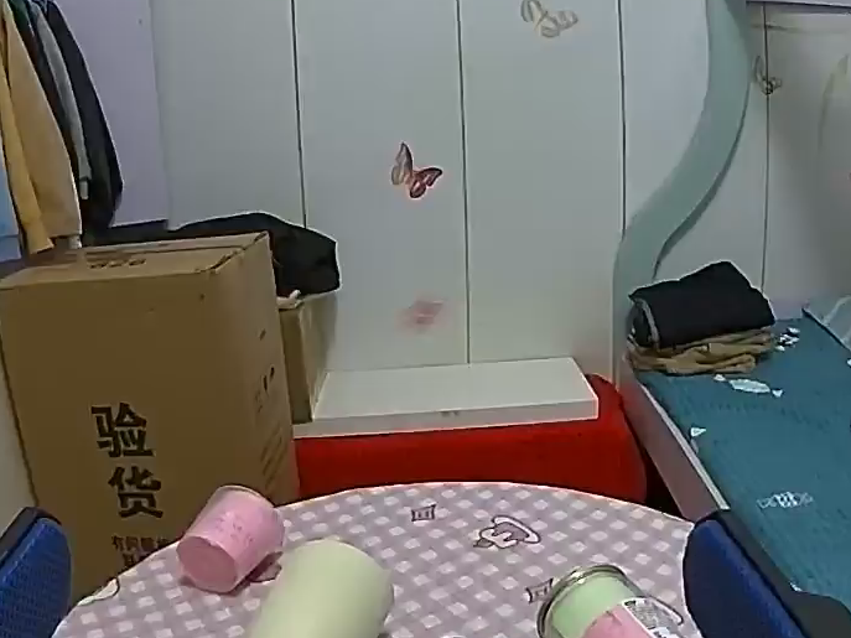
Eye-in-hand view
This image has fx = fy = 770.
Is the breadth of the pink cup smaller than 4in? Yes
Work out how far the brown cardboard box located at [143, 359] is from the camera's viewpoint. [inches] It's 47.9in away.
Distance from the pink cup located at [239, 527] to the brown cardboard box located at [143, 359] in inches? The distance is about 27.9in.
